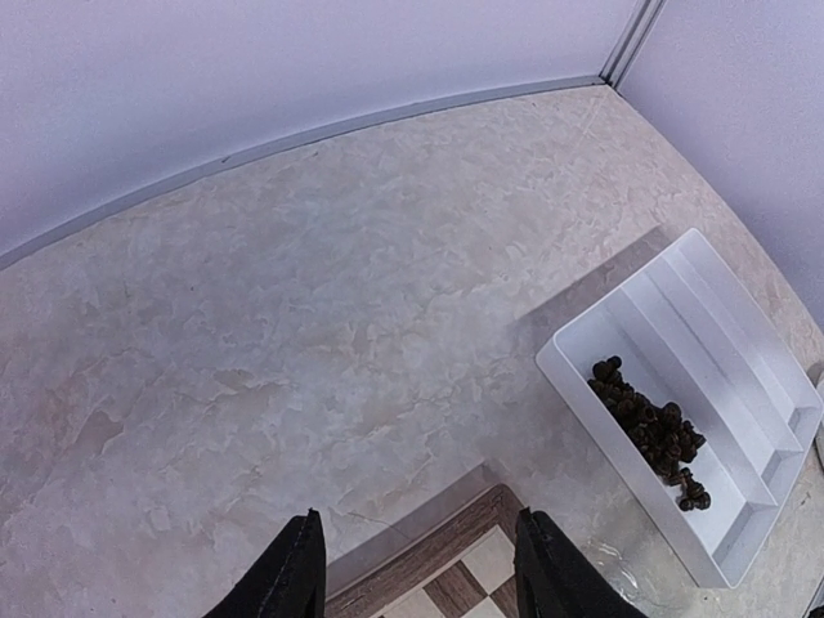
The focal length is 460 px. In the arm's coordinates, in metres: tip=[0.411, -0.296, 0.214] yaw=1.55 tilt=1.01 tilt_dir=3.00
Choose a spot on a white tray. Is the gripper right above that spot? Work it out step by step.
White tray: pixel (572, 374)
Going straight down, the gripper lands at: (358, 549)
Gap right in the image ≈ 0.151 m
Gap up in the image ≈ 0.119 m
Image right, in the arm's axes = (cos(yaw), sin(yaw)) = (cos(1.55), sin(1.55)) = (0.021, 1.000)
Image up, in the arm's axes = (-sin(yaw), cos(yaw)) = (-1.000, 0.021)
Move = gap right · image right + gap up · image up = 0.151 · (0.021, 1.000) + 0.119 · (-1.000, 0.021) = (-0.116, 0.153) m
Goal = tip + move = (0.411, -0.296) + (-0.116, 0.153) = (0.295, -0.143) m
Length of the move = √((-0.116)² + 0.153²) = 0.192 m
Lined up (within 0.02 m)? 0.192 ≥ 0.02, so no
